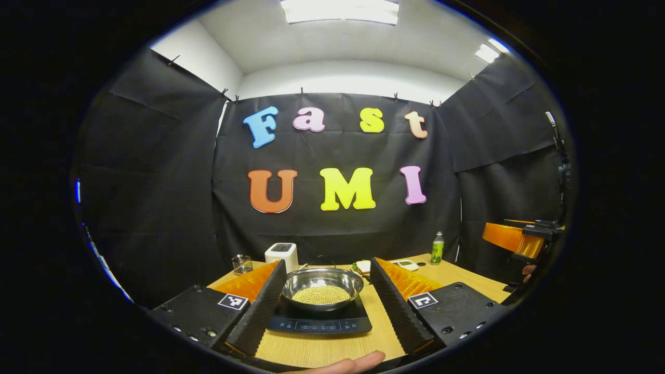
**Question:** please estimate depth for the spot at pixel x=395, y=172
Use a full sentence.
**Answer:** The camera's distance to the spot at pixel x=395, y=172 comes out to 106.0 cm.

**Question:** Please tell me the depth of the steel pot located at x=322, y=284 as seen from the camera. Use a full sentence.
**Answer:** The camera sees the steel pot located at x=322, y=284 at a depth of 47.1 cm.

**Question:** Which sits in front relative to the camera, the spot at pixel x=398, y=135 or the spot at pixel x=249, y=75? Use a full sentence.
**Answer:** Between the spot at pixel x=398, y=135 and the spot at pixel x=249, y=75, the one that comes first in depth is the spot at pixel x=398, y=135.

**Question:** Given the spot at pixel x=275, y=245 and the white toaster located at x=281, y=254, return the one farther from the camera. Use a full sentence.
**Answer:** Of the two, the spot at pixel x=275, y=245 and the white toaster located at x=281, y=254, the farther is the spot at pixel x=275, y=245.

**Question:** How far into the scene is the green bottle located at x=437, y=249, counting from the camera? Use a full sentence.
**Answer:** The green bottle located at x=437, y=249 is at a depth of 62.0 cm.

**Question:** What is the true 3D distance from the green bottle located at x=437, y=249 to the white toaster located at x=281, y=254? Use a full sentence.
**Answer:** The green bottle located at x=437, y=249 and the white toaster located at x=281, y=254 sit about 70.6 cm from each other.

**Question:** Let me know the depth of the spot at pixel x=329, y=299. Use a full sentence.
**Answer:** Measured from the camera, the spot at pixel x=329, y=299 is 37.4 cm away.

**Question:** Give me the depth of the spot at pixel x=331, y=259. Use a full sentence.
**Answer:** The camera is separated from the spot at pixel x=331, y=259 by 91.2 cm.

